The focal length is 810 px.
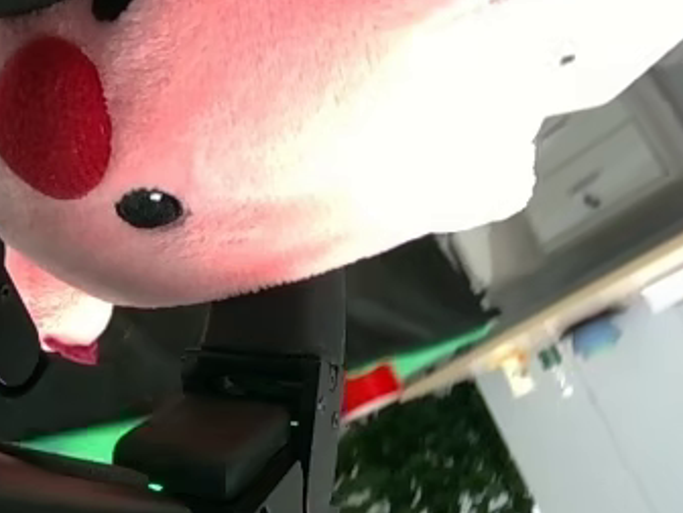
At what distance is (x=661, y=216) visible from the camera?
5.993 ft

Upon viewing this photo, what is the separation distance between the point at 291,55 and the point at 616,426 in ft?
7.838

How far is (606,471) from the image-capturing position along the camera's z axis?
238.7 centimetres

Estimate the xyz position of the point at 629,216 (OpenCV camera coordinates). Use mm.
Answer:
(621, -83, 1867)

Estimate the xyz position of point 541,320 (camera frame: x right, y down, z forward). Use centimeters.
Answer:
(47.3, 15.7, 200.6)

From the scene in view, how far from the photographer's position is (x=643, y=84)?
180.5 cm

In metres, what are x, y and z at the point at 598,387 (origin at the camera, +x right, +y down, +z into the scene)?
(0.704, 0.367, 2.325)

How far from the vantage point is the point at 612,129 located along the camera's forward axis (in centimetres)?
184.4

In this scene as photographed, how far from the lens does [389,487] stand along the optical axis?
4.598 meters

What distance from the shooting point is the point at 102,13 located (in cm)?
10.6

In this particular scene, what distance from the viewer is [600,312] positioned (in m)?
2.156

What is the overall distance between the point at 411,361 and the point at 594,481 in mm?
1560

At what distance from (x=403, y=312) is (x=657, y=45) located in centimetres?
45.3

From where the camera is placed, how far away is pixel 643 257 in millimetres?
1756

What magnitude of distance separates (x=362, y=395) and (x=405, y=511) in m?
3.880

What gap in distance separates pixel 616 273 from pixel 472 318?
805 mm

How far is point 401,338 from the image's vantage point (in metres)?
1.024
